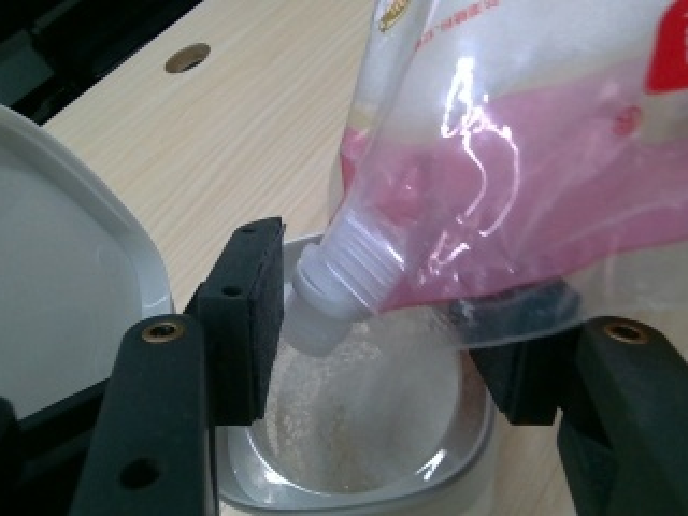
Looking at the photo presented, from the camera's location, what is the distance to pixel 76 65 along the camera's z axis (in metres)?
1.042

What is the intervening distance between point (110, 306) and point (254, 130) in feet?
0.854

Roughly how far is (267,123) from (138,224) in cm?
24.9

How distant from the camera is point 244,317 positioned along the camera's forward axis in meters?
0.080

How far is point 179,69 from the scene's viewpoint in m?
0.450

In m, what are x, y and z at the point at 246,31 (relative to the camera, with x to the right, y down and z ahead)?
(-0.097, -0.225, 0.460)

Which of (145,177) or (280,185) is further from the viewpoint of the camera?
(145,177)

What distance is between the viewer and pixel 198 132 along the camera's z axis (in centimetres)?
37.7

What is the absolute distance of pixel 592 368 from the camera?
0.071 metres

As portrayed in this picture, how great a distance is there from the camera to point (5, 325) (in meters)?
0.095

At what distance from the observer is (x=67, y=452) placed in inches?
2.56

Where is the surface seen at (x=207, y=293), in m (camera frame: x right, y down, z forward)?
(-0.024, 0.006, 0.081)

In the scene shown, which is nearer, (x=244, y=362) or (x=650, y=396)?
(x=650, y=396)

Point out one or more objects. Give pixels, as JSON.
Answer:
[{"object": "small clear container", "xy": [368, 441]}]

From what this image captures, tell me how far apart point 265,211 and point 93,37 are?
1071 millimetres

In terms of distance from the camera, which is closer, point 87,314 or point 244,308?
point 244,308

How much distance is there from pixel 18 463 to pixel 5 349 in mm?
43

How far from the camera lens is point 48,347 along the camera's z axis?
10.1 centimetres
